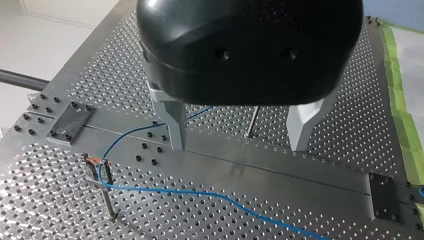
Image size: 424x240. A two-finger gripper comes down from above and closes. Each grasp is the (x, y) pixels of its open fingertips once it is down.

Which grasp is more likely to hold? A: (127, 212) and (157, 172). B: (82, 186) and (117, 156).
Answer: B

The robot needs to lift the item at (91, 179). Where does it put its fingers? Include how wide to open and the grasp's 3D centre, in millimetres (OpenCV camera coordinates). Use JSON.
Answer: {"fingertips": [[71, 167], [122, 166]], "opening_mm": 62, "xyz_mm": [-152, 48, 391]}

